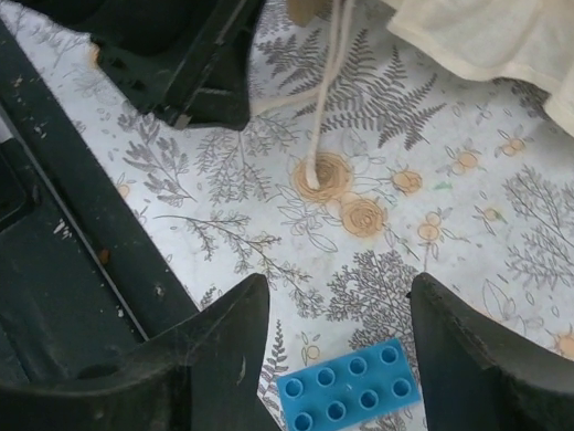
If I flick the cream ruffle sideways toward whichever left-or-right border of the image is closest, does it go left or right?
=> Right.
Measuring how far the cream ruffle is from the blue toy brick at x=358, y=386, with the tape's end hooked on the blue toy brick at x=358, y=386, which way does the tape run across the photo: right or left?
=> Right.
